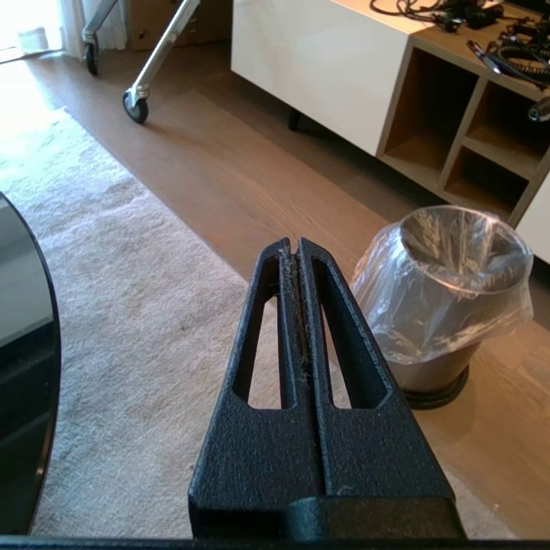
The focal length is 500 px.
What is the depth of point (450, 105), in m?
1.263
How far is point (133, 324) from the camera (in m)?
0.994
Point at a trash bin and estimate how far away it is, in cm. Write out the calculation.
Position in the image: (428, 318)
Edge pixels: (408, 215), (479, 343)
Size in pixels = sqrt((479 - 408)^2 + (343 - 215)^2) = 146 px
Physical size ≈ 21.8 cm
Distance from the camera = focal length * physical size / size in pixels = 500 * 21.8 / 146 = 74.7 cm
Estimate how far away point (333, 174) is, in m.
1.389
